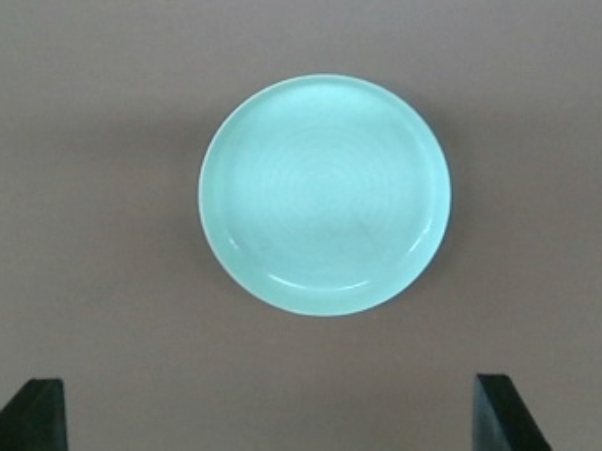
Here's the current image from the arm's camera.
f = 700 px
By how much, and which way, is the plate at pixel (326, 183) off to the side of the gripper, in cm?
right: 2 cm
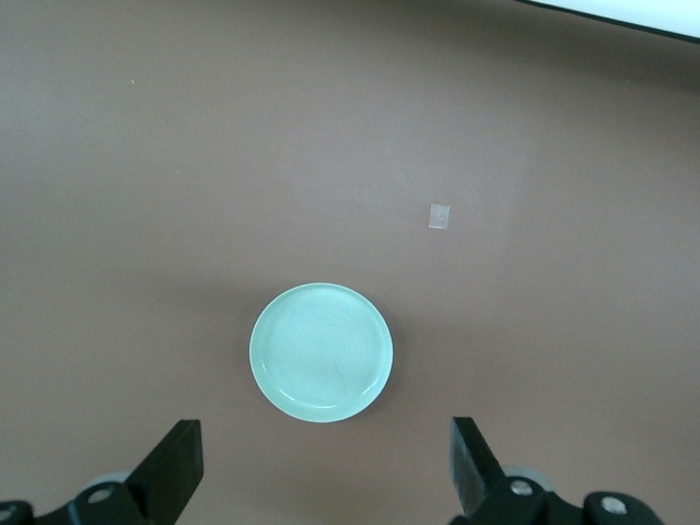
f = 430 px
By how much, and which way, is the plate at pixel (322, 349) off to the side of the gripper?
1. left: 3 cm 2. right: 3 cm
1
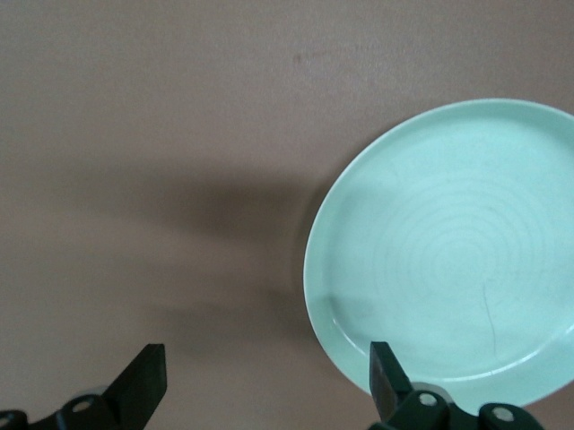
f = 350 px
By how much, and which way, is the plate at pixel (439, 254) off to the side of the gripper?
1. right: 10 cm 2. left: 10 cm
1
